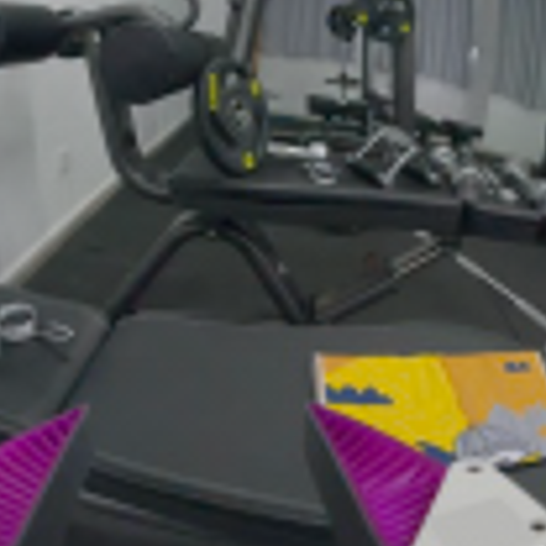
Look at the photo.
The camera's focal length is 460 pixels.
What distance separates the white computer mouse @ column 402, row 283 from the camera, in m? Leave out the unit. white computer mouse not visible
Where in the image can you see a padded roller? column 34, row 34
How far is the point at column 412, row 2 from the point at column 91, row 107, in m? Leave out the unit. 1.64
